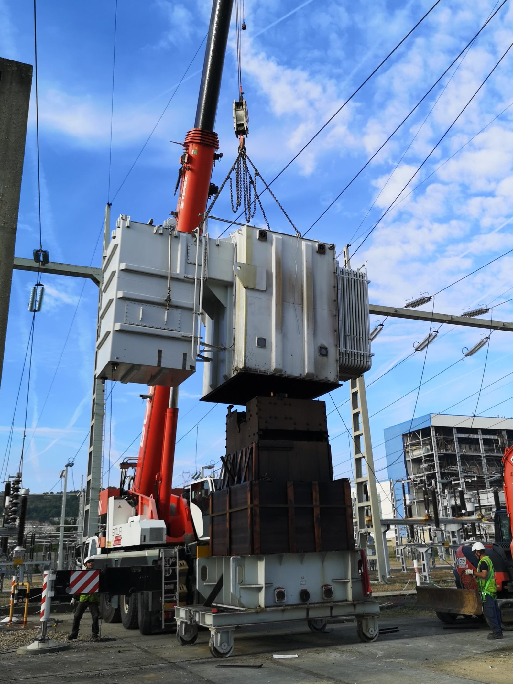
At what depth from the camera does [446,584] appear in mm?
20451

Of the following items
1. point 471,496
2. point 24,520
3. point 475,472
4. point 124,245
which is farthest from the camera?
point 475,472

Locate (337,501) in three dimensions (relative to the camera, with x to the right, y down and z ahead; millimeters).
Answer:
(1343, 2632, 10072)

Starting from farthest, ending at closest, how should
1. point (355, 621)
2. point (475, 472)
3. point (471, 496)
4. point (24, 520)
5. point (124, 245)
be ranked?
point (475, 472) > point (471, 496) > point (24, 520) > point (355, 621) > point (124, 245)

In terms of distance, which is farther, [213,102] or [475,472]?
[475,472]

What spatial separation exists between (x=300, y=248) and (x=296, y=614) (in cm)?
616

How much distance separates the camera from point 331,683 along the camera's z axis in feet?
22.9

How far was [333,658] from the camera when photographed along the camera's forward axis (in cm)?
860

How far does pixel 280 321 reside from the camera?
10.5m

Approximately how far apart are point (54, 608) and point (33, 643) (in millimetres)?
10241

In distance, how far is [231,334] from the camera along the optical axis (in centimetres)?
1043

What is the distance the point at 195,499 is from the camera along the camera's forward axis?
13340 millimetres

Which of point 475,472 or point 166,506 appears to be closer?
point 166,506

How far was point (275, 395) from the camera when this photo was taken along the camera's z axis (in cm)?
1075

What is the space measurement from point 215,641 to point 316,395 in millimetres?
4548

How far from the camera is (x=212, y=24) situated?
13.7m

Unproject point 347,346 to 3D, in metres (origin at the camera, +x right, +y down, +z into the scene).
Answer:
(1.68, 0.08, 11.19)

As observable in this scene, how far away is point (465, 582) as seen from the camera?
1187 centimetres

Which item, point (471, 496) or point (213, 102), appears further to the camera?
point (471, 496)

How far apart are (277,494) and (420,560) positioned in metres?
24.5

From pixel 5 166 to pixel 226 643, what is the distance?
23.4 feet

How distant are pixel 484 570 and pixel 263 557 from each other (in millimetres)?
3708

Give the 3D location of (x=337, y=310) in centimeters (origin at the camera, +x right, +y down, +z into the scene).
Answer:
(150, -59, 1121)
